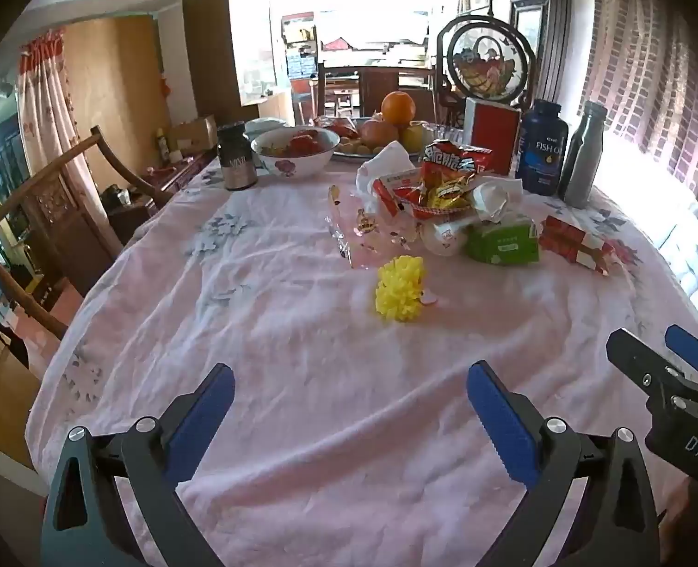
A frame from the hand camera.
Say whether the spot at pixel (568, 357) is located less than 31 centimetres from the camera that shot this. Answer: Yes.
